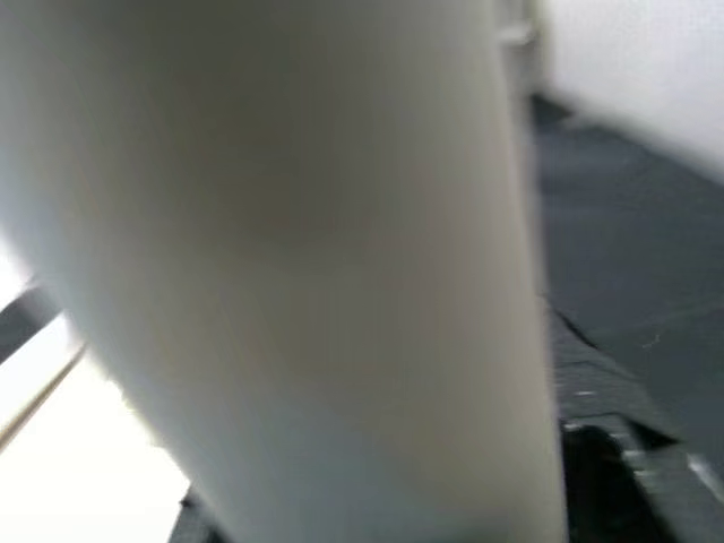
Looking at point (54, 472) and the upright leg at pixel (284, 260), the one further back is point (54, 472).
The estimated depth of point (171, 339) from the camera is 2.0 inches.
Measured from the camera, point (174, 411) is 2.3 inches away.
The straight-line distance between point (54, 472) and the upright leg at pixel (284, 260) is 11.6 inches.
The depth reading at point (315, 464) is 2.3 inches.
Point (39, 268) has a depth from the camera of 2.1 inches.
